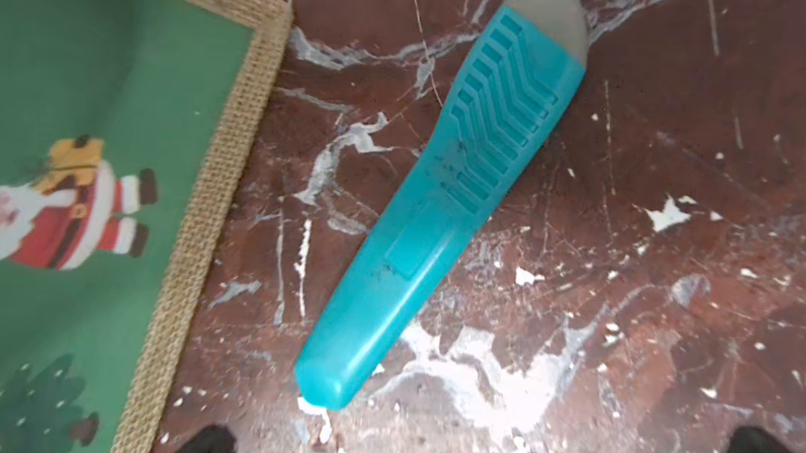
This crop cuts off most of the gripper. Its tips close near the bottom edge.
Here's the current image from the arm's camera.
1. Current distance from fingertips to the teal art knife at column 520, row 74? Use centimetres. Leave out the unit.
9.6
